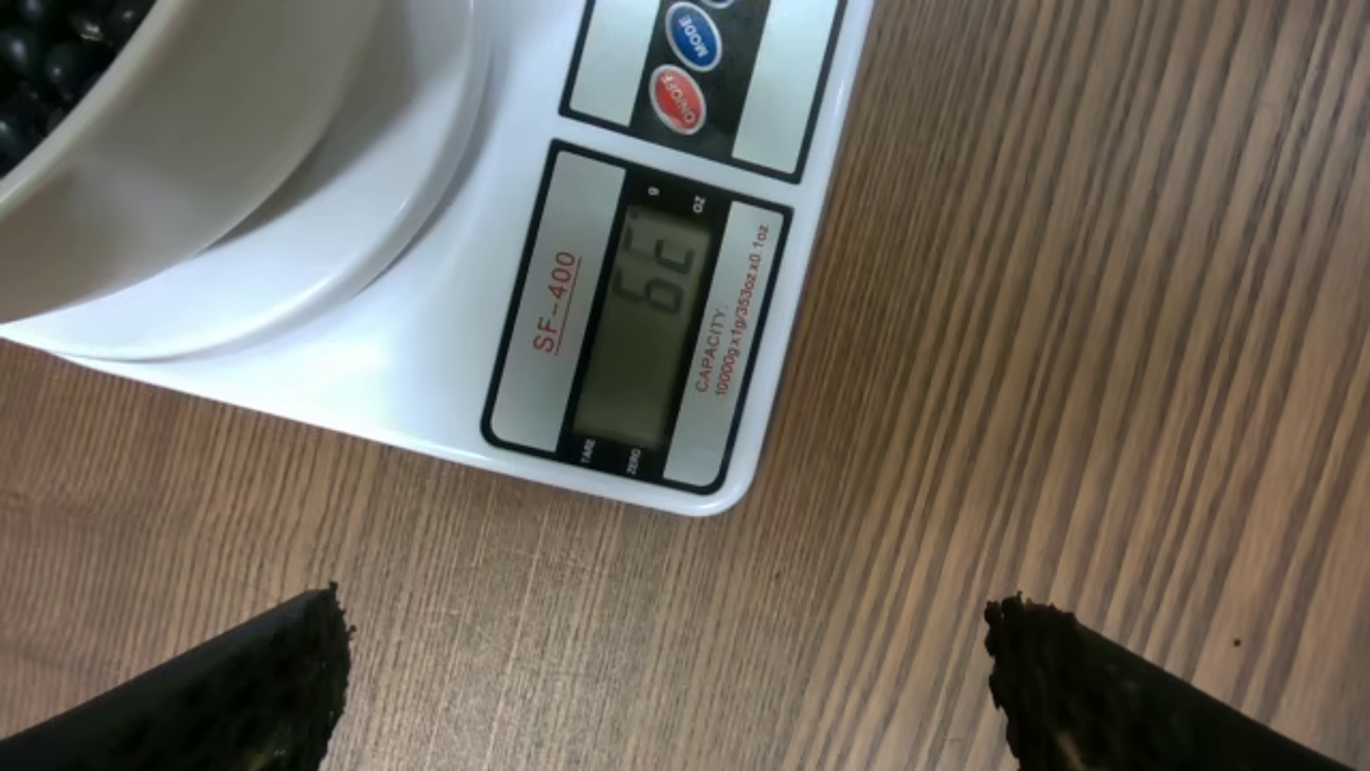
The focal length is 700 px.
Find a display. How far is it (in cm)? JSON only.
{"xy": [630, 384], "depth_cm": 15.5}
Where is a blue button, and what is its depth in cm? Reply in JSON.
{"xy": [692, 31], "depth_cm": 15.2}
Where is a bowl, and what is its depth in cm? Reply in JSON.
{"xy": [198, 125], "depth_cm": 8.1}
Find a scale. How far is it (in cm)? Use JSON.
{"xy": [497, 298], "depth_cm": 15.0}
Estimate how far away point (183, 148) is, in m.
0.081
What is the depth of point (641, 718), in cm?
17.6
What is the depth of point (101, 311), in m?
0.138
